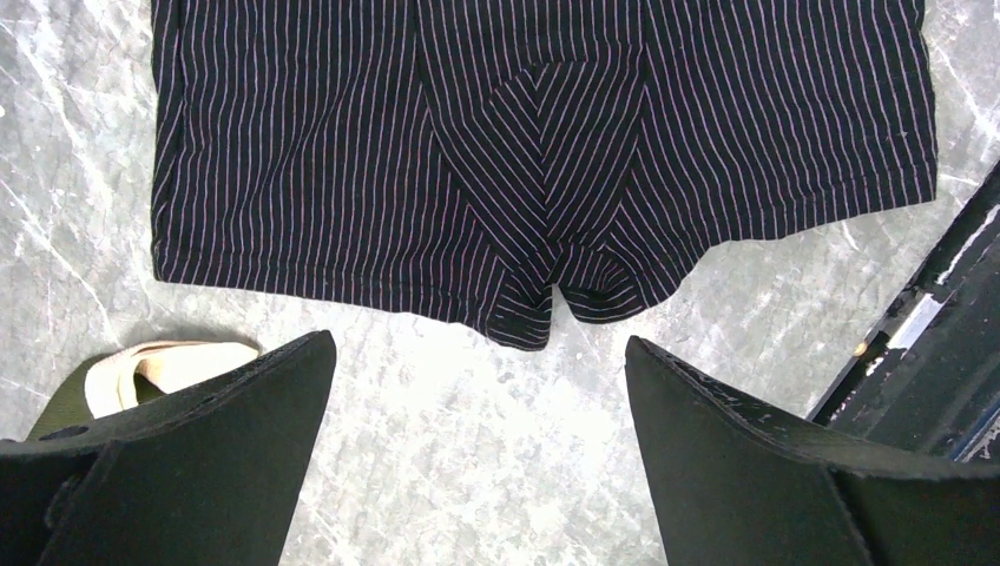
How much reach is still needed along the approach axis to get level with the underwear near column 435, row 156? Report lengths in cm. around 11.3 cm
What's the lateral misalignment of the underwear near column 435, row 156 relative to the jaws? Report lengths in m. left 0.024 m
